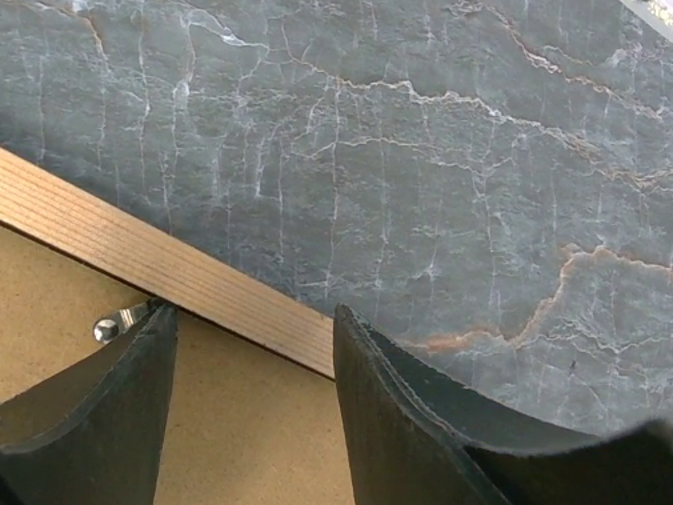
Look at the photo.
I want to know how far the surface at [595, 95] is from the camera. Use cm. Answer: About 24.0 centimetres.
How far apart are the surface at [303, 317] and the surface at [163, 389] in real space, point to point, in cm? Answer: About 5.4 centimetres.
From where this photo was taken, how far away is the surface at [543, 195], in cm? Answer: About 22.7 centimetres.
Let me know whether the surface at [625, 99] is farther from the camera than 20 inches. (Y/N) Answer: N.
